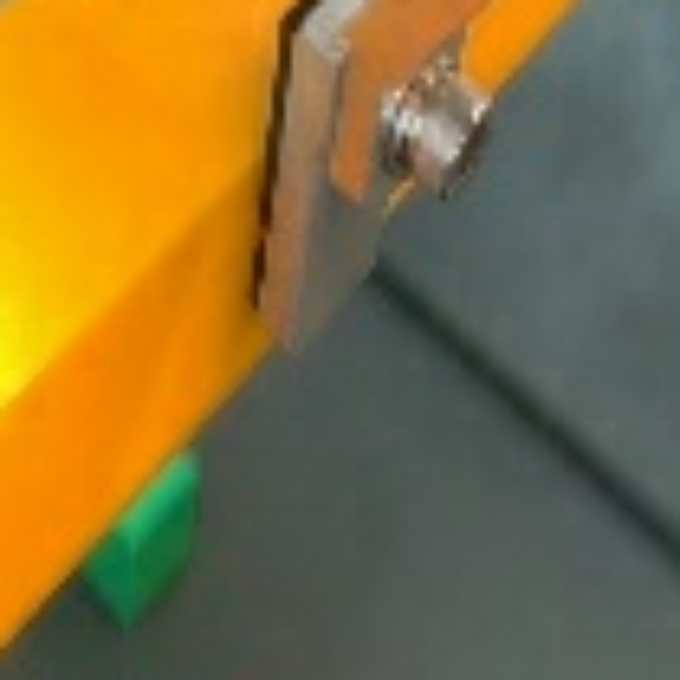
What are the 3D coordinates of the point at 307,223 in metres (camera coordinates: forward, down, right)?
(0.133, -0.011, -0.004)

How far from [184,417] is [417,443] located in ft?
0.856

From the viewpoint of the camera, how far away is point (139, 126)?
0.438 ft

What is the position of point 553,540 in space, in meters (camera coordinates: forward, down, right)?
(0.399, 0.056, 0.077)

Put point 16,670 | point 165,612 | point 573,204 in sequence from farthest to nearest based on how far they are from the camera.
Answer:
point 573,204, point 165,612, point 16,670

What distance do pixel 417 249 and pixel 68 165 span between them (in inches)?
12.28

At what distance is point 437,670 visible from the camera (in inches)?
14.29

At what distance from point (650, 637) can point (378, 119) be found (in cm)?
30.3

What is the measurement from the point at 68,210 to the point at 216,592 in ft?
0.809

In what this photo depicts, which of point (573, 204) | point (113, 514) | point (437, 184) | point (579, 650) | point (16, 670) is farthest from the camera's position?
point (573, 204)

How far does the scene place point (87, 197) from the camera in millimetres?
125

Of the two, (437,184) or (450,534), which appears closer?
(437,184)

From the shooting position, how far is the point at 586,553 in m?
0.400

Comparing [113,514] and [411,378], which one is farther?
[411,378]

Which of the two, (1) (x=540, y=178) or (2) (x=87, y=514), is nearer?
(2) (x=87, y=514)

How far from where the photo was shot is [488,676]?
0.366 metres

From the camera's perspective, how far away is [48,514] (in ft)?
0.415

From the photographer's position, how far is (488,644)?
37.2 cm

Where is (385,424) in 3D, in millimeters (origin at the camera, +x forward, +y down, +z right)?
(407, 25, 16)

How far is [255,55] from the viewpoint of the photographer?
14.5 centimetres

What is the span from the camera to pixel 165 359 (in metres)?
0.136

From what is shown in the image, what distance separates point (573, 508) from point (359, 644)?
9.8cm

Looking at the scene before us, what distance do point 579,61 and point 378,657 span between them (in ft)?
0.592
